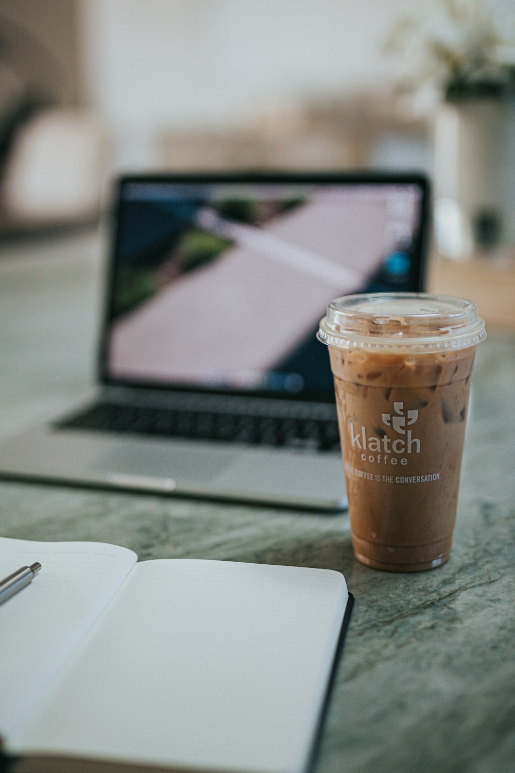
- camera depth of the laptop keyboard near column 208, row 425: 88 cm
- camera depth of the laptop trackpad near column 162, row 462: 81 cm
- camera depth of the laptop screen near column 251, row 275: 96 cm
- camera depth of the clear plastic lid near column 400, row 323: 62 cm
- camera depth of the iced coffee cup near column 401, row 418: 62 cm
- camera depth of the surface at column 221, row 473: 78 cm
